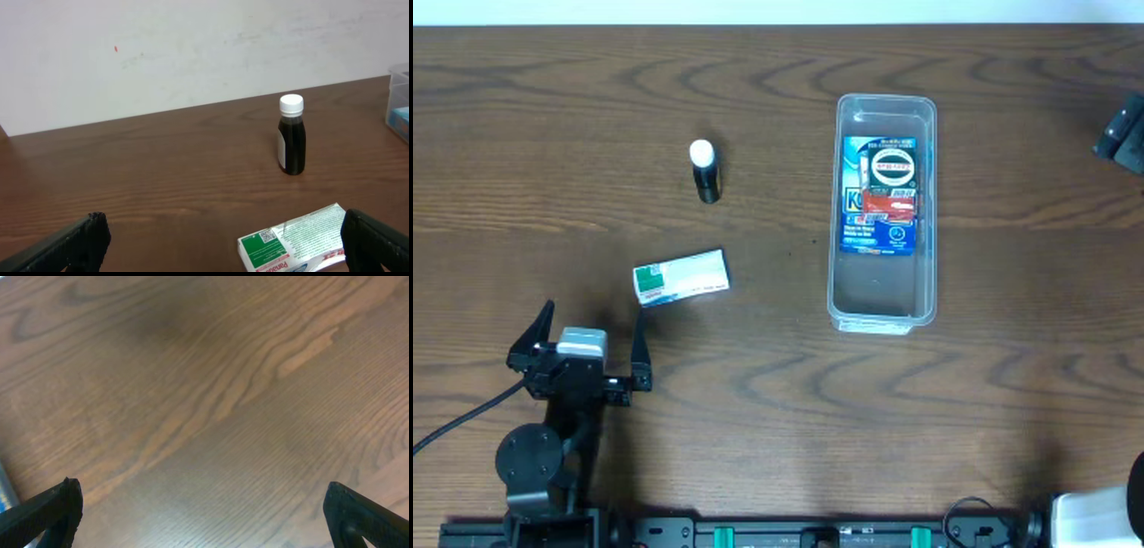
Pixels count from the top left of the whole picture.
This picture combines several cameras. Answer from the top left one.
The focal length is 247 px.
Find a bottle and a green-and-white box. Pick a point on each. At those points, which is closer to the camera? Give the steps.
Bottle: pixel (292, 136), depth ≈ 32.8 cm
Green-and-white box: pixel (297, 238), depth ≈ 23.7 cm
Compare the depths: 23.7 < 32.8
Closer: green-and-white box
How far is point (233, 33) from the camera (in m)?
0.533
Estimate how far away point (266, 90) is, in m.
0.606
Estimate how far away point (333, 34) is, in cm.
54.4
